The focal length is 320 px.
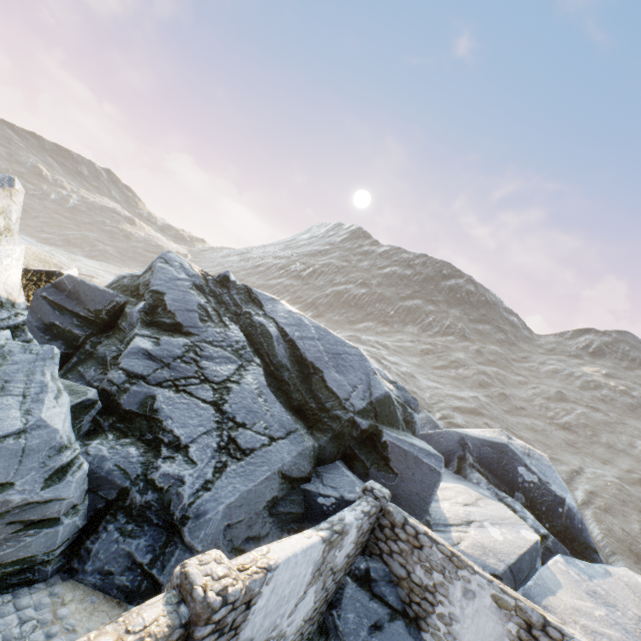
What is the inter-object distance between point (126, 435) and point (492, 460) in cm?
1595

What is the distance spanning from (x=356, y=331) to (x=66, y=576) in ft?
222

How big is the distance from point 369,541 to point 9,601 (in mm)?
7432

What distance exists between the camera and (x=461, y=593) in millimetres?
7504

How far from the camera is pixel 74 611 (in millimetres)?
5906

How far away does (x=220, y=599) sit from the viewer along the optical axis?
12.2 ft

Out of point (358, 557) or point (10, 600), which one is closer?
point (10, 600)

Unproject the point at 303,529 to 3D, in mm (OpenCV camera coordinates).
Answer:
(-483, 6098, 9359)

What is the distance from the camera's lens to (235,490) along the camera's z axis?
290 inches

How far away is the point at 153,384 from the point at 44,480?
11.2 feet

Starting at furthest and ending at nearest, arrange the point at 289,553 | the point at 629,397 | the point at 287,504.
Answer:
1. the point at 629,397
2. the point at 287,504
3. the point at 289,553

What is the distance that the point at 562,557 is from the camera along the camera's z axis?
11.0m

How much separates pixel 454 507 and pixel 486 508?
1.43 meters

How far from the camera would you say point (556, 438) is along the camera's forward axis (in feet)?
137

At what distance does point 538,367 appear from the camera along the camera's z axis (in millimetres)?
69625

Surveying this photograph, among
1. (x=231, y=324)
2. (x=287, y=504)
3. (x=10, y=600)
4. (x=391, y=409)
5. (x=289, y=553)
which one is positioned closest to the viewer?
(x=289, y=553)

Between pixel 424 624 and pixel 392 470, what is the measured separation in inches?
154

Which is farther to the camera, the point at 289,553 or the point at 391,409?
the point at 391,409

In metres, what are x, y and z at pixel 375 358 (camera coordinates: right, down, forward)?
(6.95, 4.78, 40.81)

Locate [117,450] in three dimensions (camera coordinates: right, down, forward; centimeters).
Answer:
(-479, 306, 757)

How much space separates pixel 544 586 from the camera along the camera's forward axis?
30.3 ft

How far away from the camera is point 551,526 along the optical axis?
45.4 feet

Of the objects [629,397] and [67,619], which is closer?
[67,619]
